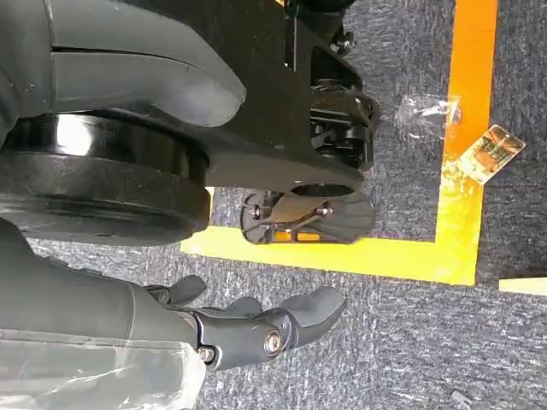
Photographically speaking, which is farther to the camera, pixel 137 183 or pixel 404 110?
pixel 404 110

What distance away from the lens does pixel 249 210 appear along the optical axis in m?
0.673

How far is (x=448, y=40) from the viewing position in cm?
65.6

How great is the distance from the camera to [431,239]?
60.3 centimetres

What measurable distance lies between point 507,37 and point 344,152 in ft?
1.771

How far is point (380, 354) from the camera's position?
0.594 m

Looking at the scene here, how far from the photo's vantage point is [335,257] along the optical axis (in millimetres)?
649

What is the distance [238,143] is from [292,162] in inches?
1.63

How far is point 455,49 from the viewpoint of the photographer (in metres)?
0.648

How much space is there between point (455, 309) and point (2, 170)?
60.4cm

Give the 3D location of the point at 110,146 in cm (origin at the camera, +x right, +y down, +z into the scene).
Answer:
(-6.4, -2.3, 14.0)

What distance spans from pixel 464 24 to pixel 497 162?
0.251m

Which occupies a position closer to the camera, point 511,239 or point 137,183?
point 137,183

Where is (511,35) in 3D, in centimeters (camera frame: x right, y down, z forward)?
(38.4, -27.5, 62.6)

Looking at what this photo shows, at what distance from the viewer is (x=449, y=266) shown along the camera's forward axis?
58.7 cm

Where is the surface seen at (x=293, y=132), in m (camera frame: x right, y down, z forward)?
(0.011, -0.040, 0.209)

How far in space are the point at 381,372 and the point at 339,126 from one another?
47.7 cm

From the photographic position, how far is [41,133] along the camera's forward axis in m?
0.132

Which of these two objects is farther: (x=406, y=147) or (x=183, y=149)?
(x=406, y=147)

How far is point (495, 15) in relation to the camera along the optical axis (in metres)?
0.641

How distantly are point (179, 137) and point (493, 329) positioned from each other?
0.570 meters
